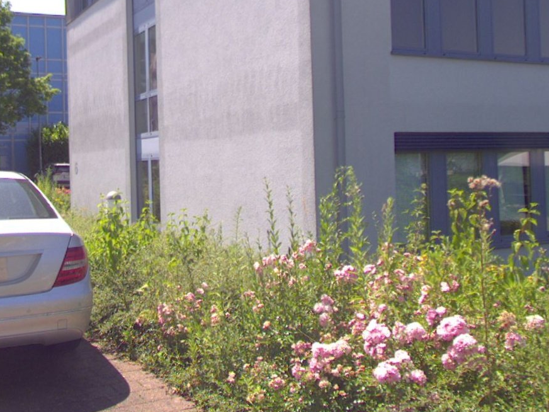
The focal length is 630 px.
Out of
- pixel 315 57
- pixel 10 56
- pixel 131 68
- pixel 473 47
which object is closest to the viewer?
pixel 315 57

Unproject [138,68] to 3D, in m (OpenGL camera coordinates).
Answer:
(-3.54, 3.51, -16.03)

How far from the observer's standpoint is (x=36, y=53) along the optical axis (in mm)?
40326

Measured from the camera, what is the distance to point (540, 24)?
12.7 m

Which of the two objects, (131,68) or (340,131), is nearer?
(340,131)

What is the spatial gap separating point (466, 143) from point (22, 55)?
28.0 m

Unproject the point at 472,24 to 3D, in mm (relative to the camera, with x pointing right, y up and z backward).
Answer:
(3422, 3140, -11841)

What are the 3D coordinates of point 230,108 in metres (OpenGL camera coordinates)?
(-0.81, 1.74, -11.59)

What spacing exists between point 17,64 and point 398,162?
2565 centimetres

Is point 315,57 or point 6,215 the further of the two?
point 315,57

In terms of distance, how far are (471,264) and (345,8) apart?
185 inches

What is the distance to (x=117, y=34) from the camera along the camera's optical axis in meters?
16.3

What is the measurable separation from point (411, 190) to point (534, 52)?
12.5 feet

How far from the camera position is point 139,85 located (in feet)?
52.5

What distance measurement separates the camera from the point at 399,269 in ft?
35.0

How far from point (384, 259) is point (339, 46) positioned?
330cm

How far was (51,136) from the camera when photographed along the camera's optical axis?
37.9 meters

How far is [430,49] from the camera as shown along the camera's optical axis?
11150mm

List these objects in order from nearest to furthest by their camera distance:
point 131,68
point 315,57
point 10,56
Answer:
1. point 315,57
2. point 131,68
3. point 10,56

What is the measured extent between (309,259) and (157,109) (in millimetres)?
6032

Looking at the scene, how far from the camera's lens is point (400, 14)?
1091cm

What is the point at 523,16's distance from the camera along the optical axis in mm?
12559

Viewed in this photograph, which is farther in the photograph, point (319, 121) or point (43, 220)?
point (319, 121)
